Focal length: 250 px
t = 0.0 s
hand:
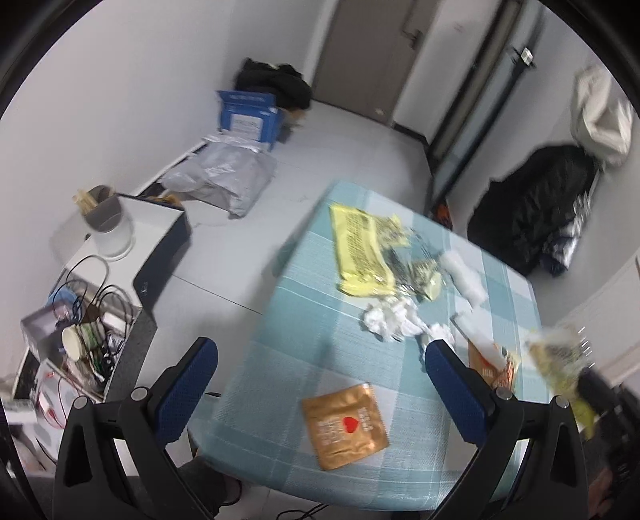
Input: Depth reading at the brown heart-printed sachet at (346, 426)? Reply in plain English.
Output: It's 16.7 cm away.
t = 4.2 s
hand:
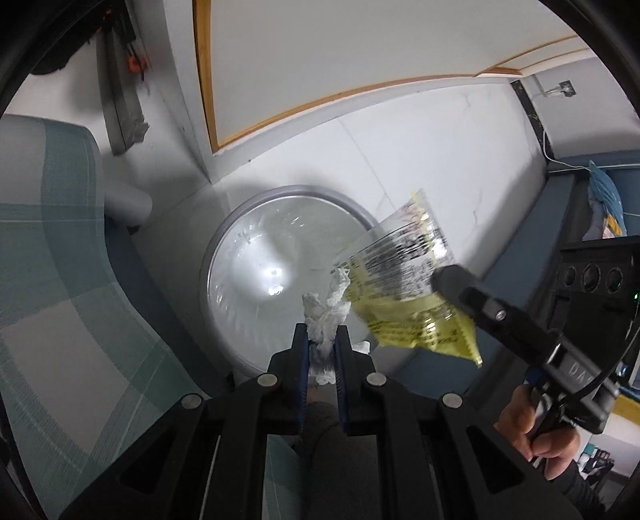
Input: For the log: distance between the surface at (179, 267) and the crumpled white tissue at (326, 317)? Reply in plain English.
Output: I'd say 34.8 cm.
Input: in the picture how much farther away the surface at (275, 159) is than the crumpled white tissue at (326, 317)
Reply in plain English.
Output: Around 26.4 cm deeper.
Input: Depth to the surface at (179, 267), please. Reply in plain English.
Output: That's 37.0 cm.
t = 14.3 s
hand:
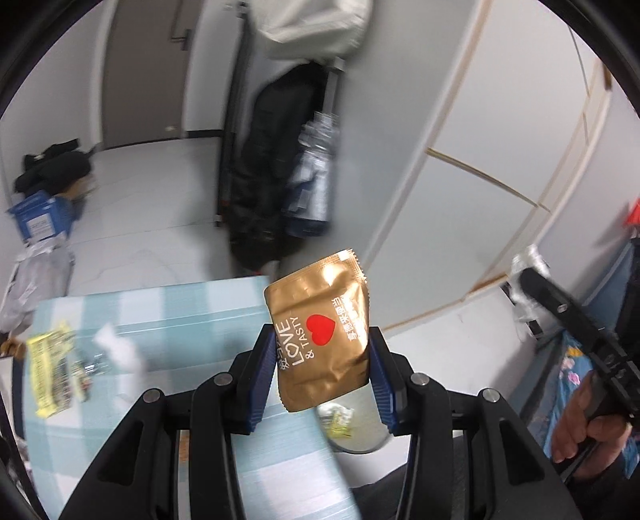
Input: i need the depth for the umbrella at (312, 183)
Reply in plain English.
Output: About 38.8 cm.
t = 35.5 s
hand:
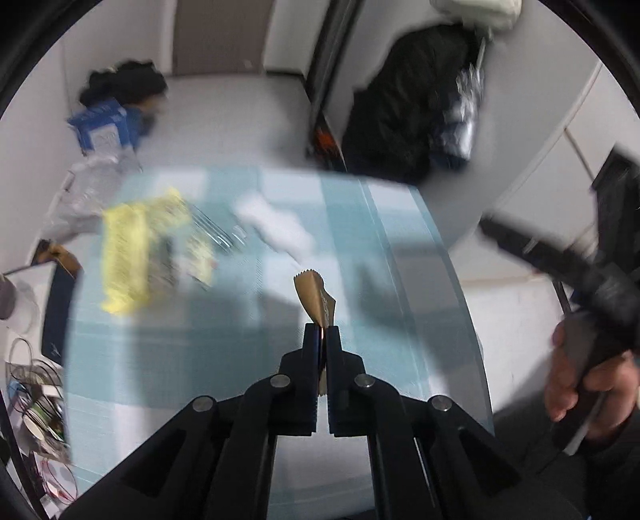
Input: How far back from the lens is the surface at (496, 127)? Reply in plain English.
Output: About 30.0 cm.
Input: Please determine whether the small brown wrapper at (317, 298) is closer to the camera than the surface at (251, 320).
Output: Yes.
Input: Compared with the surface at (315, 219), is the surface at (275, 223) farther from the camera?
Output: No.
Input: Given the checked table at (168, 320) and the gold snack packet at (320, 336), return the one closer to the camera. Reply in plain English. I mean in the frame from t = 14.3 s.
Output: The gold snack packet is closer.
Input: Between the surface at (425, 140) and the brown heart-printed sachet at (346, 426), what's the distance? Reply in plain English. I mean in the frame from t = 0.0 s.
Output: Close to 249.4 cm.
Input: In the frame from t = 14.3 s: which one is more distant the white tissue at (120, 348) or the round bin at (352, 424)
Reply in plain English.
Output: It's the round bin.
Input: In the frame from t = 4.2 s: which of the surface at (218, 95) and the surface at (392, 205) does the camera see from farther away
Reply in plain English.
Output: The surface at (392, 205) sits farther back.
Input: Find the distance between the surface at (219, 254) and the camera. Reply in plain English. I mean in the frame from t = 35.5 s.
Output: Somewhere near 22.5 cm.
